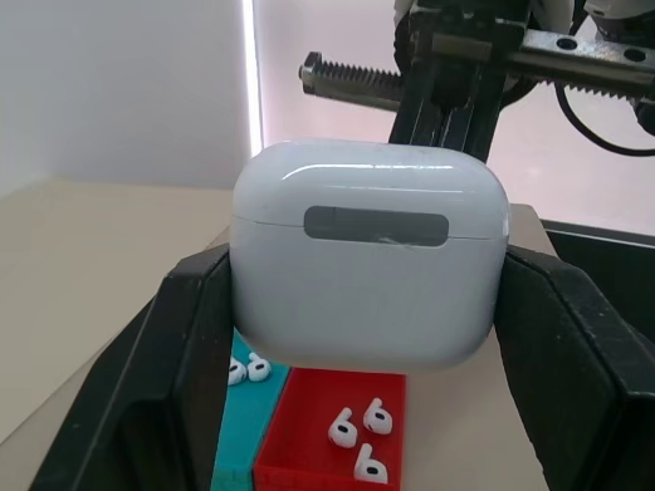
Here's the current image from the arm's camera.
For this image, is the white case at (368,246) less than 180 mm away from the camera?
Yes

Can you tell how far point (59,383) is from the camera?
351 mm

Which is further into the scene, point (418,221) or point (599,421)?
Point (418,221)

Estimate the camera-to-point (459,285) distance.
89 mm

